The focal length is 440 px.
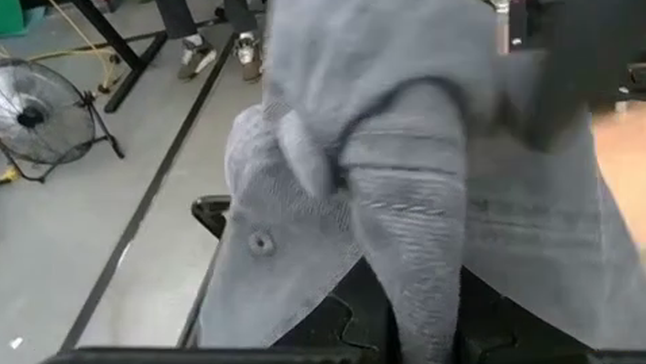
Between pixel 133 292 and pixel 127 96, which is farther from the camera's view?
pixel 127 96

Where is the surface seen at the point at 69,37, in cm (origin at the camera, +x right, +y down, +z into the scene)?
(-190.5, -109.4, 349.0)

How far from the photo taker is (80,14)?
9.625ft

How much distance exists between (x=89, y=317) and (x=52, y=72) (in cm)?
127.1

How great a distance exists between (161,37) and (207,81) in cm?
86.0

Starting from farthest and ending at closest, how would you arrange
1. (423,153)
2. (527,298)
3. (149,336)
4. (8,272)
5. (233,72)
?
(233,72) > (8,272) > (149,336) > (527,298) > (423,153)

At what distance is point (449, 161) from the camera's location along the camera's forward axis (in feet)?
0.250

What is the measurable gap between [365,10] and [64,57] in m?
3.885

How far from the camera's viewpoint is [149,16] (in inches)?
137.57

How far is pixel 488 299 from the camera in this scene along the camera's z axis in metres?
0.070

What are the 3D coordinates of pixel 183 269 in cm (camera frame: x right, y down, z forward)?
(-53.4, 34.0, 173.9)

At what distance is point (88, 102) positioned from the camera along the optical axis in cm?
241.9

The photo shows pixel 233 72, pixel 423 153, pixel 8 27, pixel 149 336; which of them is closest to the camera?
pixel 423 153

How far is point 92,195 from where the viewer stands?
7.454 feet

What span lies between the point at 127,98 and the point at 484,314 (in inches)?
120.97

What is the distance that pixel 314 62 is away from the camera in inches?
3.56

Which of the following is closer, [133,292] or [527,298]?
[527,298]

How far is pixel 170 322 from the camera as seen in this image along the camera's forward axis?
1595mm

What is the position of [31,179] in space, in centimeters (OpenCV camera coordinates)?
(-160.1, -1.4, 256.0)

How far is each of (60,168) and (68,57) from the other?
4.029 ft

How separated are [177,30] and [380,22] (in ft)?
9.260

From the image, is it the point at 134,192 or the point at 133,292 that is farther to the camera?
the point at 134,192

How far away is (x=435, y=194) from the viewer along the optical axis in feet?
0.246
